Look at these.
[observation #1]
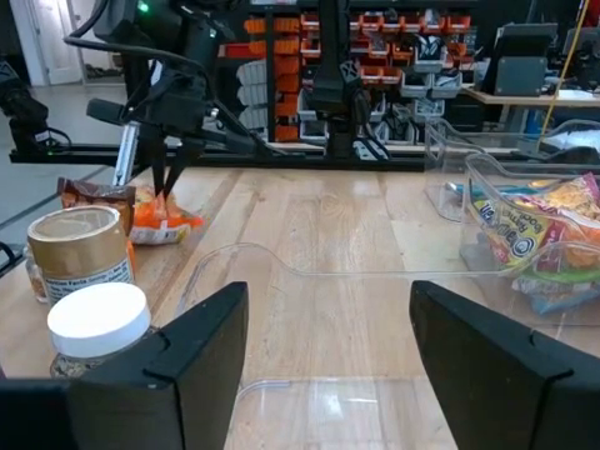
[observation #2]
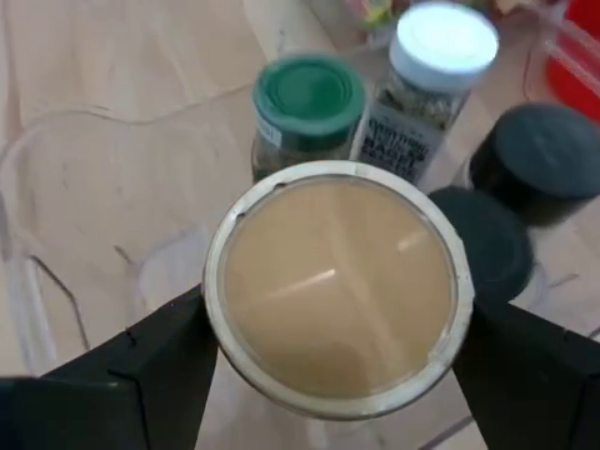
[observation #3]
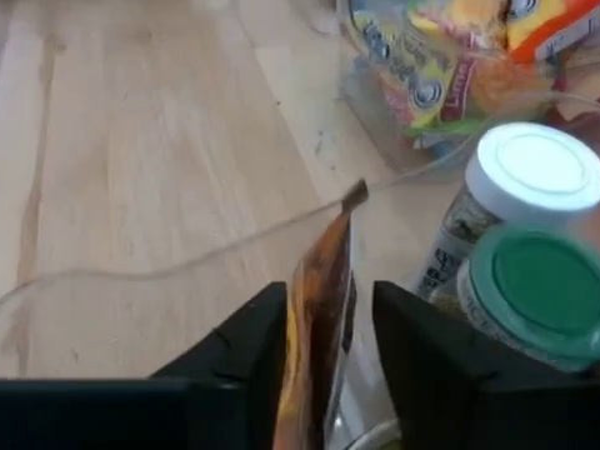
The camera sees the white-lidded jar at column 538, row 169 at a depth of fifteen centimetres.
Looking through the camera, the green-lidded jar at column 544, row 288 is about twelve centimetres away.
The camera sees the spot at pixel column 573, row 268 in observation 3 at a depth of twelve centimetres.
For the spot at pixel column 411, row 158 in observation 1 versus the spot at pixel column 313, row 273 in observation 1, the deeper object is the spot at pixel column 411, row 158 in observation 1.
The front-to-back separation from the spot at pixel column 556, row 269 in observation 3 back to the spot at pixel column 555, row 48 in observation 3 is thirteen centimetres.
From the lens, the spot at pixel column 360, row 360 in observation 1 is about thirty-two centimetres away.
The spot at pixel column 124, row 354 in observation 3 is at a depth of twenty-two centimetres.
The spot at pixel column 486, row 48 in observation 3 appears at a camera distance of twenty-five centimetres.
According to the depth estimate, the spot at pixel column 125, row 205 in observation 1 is thirty-two centimetres from the camera.
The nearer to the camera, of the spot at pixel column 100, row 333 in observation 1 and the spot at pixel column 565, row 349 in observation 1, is the spot at pixel column 565, row 349 in observation 1.
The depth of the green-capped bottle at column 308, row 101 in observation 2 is sixteen centimetres.
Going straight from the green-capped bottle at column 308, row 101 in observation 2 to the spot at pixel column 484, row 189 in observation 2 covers eight centimetres.
